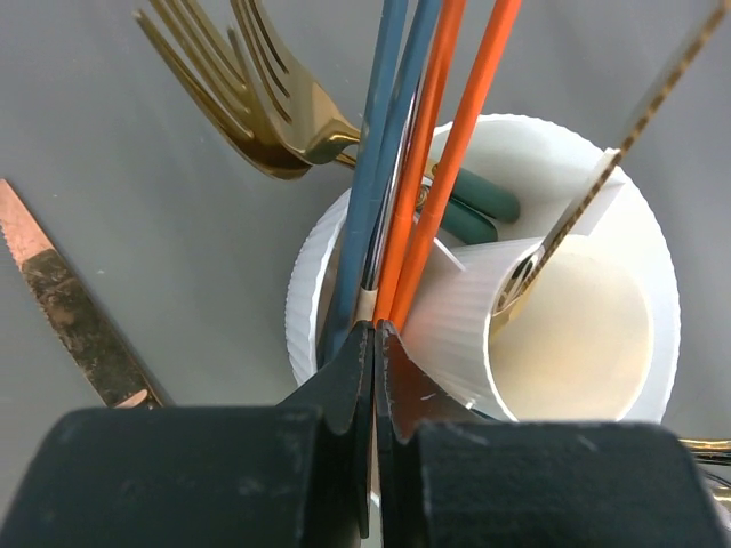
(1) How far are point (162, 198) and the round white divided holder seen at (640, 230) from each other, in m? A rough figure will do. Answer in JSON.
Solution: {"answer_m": 0.21}
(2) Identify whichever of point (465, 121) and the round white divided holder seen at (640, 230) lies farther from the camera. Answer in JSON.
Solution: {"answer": "round white divided holder seen at (640, 230)"}
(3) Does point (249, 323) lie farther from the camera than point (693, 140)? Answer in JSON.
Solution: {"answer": false}
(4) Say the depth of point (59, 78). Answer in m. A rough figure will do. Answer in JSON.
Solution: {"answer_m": 0.19}
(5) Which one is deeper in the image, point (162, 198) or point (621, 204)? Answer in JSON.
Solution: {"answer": "point (162, 198)"}
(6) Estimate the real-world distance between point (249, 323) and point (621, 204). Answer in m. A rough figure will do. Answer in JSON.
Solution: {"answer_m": 0.17}
